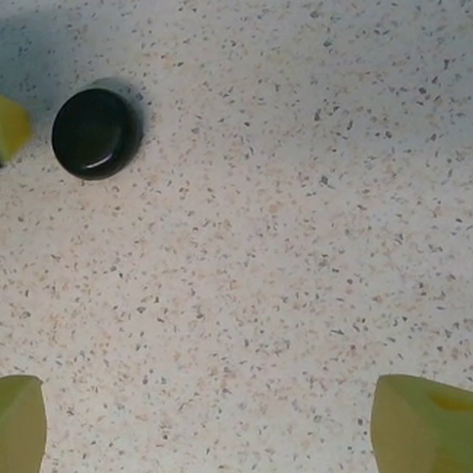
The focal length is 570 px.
The width of the charging case at pixel (95, 133) is 4.8 cm.
